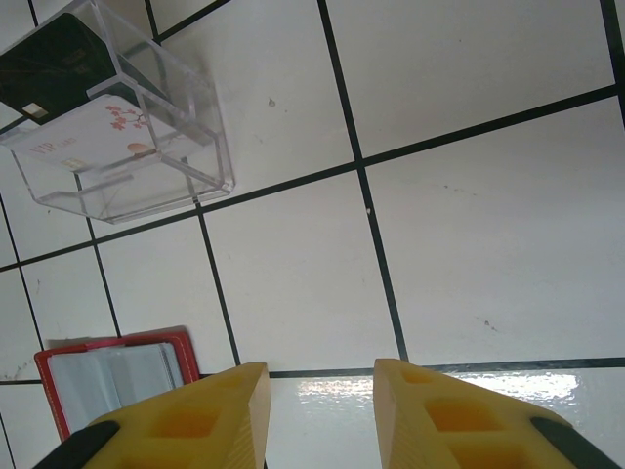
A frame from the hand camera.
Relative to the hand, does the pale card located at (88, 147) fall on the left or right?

left

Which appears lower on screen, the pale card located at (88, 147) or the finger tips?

the finger tips

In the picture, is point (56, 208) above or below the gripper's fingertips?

above

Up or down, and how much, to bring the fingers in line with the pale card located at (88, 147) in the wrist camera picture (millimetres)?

up 26

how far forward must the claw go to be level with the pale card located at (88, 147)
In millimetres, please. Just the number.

134

